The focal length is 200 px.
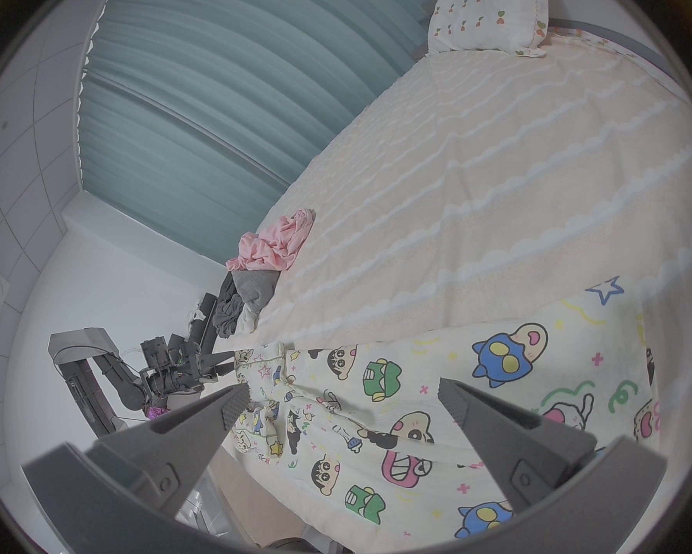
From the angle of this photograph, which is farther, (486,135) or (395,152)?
(395,152)

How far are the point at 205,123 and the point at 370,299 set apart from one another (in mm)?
1822

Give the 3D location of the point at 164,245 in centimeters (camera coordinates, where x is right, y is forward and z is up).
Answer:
(-228.9, 197.1, 42.5)

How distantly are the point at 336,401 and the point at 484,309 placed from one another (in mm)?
187

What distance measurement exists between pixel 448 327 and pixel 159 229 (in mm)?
3044

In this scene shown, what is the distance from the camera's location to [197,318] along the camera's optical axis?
2070 millimetres

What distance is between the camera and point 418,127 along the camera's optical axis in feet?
1.203

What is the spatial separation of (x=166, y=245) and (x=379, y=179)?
9.333ft

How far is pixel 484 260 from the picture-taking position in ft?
0.556

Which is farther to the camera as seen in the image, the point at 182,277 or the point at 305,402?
the point at 182,277

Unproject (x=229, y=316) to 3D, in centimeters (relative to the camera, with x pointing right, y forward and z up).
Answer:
(-49.8, 77.0, -16.5)

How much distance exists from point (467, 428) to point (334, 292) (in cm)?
28.1

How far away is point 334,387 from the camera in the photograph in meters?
0.227

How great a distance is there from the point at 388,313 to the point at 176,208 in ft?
8.165

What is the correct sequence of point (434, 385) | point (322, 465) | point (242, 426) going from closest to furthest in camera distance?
1. point (434, 385)
2. point (322, 465)
3. point (242, 426)

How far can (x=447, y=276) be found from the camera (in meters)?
0.193

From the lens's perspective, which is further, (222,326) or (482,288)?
(222,326)

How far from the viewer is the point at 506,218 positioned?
165mm

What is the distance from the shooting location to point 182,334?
1.969 m

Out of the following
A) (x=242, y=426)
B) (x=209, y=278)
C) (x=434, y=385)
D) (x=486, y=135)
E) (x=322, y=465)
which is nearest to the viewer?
(x=434, y=385)

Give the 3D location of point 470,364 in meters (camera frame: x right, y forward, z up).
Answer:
(0.099, 0.134, -0.067)

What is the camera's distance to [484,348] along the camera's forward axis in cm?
13.1

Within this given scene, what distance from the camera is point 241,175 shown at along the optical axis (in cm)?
149.3
